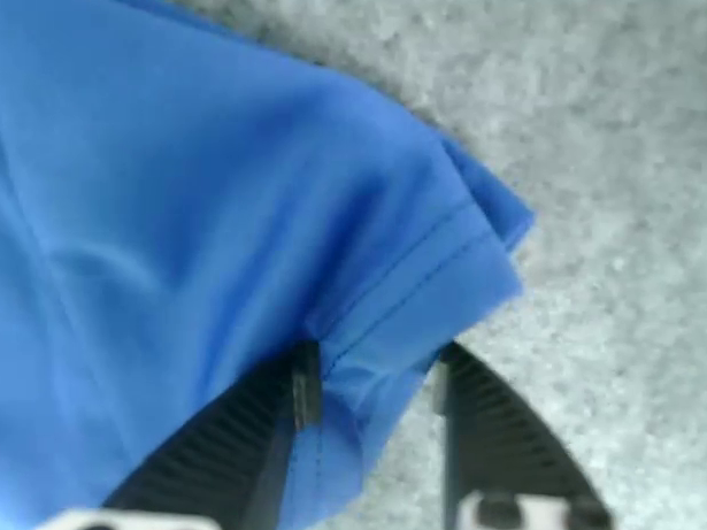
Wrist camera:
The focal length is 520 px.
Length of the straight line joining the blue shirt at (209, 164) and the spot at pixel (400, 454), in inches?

3.6 inches.

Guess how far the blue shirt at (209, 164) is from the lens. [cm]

9.7 centimetres.

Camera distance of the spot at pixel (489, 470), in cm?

8.6 centimetres.

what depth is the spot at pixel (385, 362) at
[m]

0.114 metres.

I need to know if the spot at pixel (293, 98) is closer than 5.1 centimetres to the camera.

No.

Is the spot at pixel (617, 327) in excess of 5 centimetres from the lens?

Yes.

